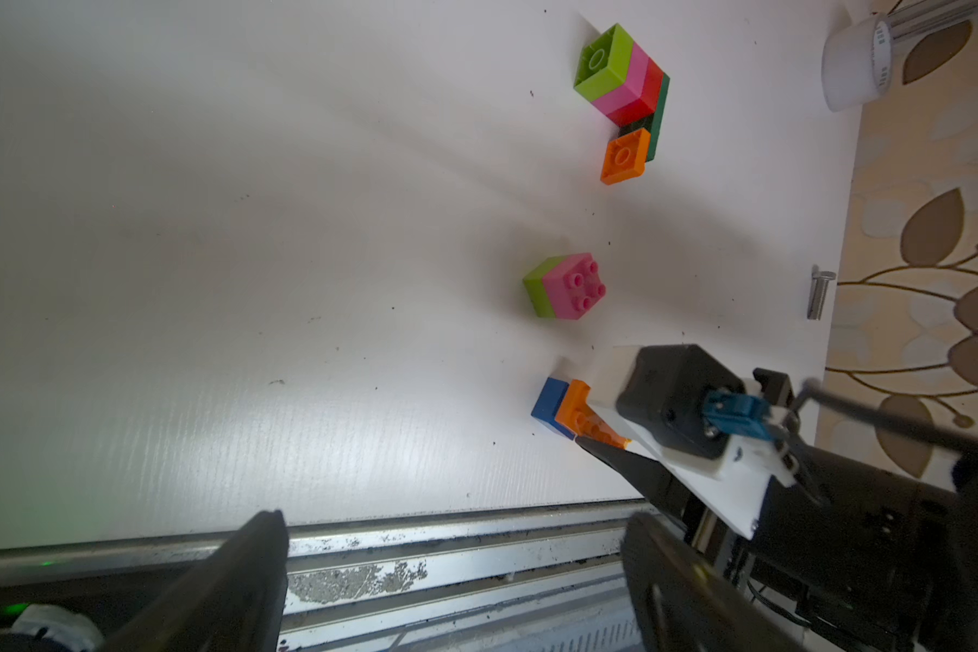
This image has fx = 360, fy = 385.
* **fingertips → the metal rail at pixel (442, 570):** 7.0 inches
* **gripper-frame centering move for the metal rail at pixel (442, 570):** left by 0.3 inches, down by 6.2 inches
